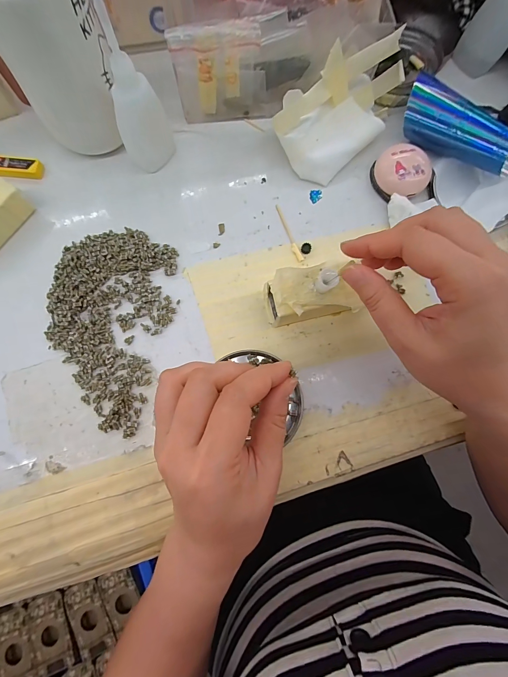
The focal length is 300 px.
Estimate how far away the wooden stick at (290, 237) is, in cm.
26.8
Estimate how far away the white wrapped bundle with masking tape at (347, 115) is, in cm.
26.2
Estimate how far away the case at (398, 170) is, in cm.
27.2
